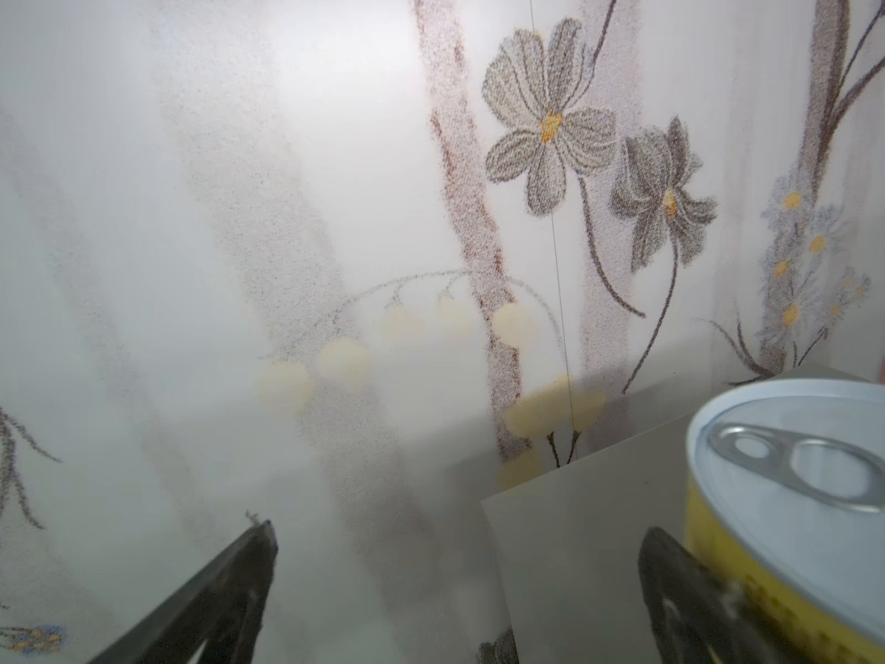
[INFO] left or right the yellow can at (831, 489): right
